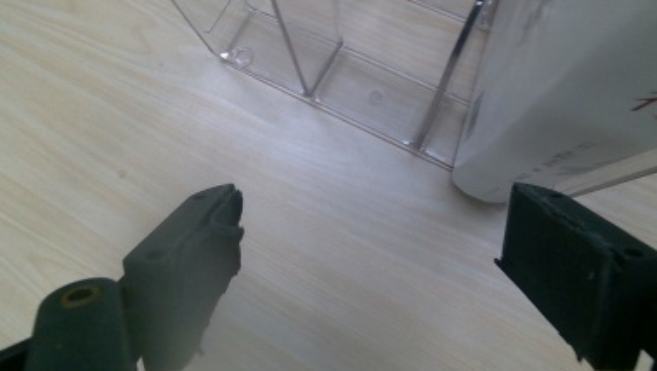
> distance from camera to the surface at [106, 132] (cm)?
It's about 27.5 centimetres away.
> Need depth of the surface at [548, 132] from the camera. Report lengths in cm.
It's 13.0 centimetres away.
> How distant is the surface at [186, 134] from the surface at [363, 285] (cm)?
Close to 15.9 centimetres.
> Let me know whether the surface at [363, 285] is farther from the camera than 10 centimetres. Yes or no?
yes
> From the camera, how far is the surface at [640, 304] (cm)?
I'd estimate 6.4 centimetres.
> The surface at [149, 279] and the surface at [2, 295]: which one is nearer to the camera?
Closer: the surface at [149, 279]
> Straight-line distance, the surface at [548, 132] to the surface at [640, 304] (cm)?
~8.0 centimetres
